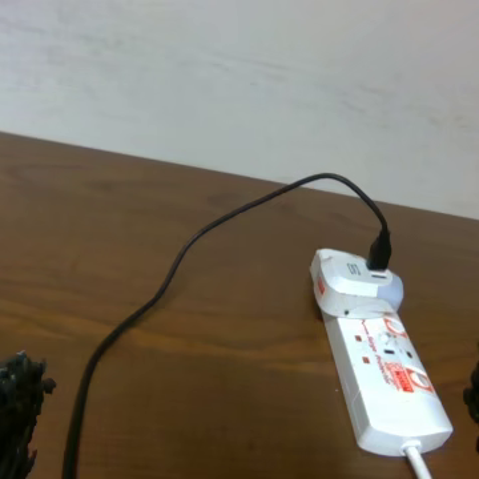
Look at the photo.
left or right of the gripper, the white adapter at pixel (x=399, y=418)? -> right
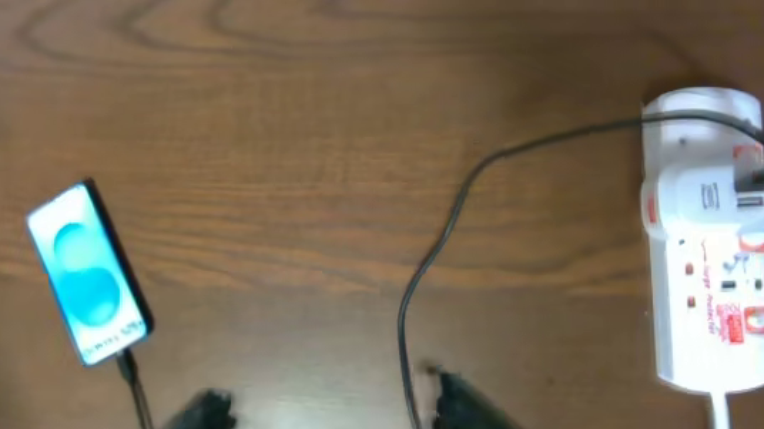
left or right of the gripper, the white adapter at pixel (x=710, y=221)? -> right
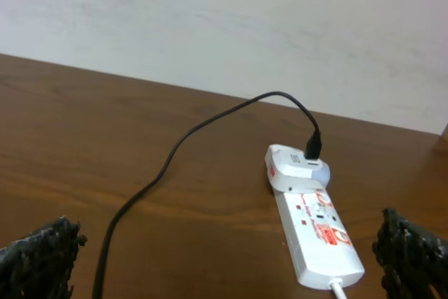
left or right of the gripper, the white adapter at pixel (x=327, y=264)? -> right
